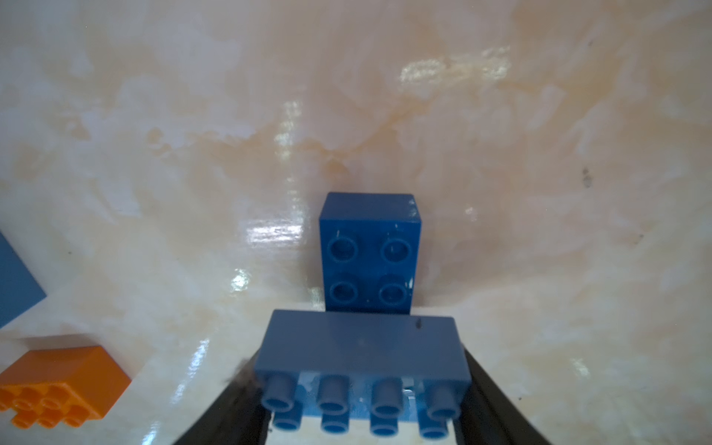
Query: Which of the orange brick at pixel [68, 383] or the blue brick at pixel [369, 224] does not have the other one to its right, from the camera's view?
Result: The blue brick
Query: From the camera's view, can you rule out the orange brick at pixel [68, 383] being to the left of the blue brick at pixel [369, 224]?
Result: No
Query: Would the blue brick at pixel [369, 224] need a longer hook than the orange brick at pixel [68, 383] to pull it in to the camera?
Result: No
